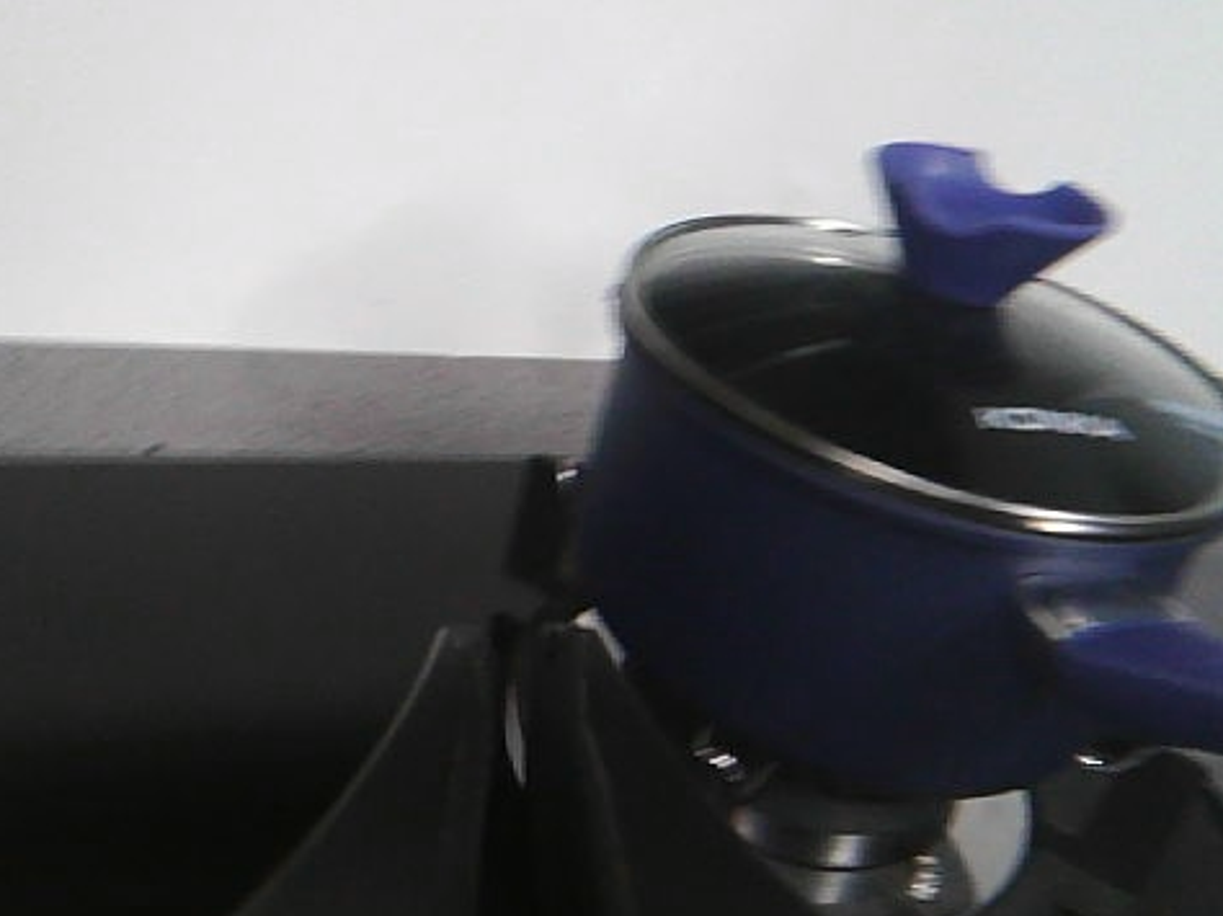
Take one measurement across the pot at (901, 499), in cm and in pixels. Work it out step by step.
Real span ≈ 16.4 cm
Edge pixels: (959, 796), (967, 154)
Span in pixels = √((967 − 959)² + (796 − 154)²) = 642 px
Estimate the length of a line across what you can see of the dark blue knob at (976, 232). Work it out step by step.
Real span ≈ 3.2 cm
Edge pixels: (953, 299), (993, 185)
Span in pixels = √((993 − 953)² + (299 − 185)²) = 121 px
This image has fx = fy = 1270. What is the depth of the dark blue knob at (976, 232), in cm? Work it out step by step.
Distance from the camera = focal length × real span / span in pixels = 1270 × 3.2 / 121 = 33.6 cm
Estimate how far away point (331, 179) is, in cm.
55.8
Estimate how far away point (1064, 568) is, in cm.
27.2
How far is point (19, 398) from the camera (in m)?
0.508
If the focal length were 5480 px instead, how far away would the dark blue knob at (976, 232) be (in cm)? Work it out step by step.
Distance from the camera = focal length × real span / span in pixels = 5480 × 3.2 / 121 = 144.9 cm
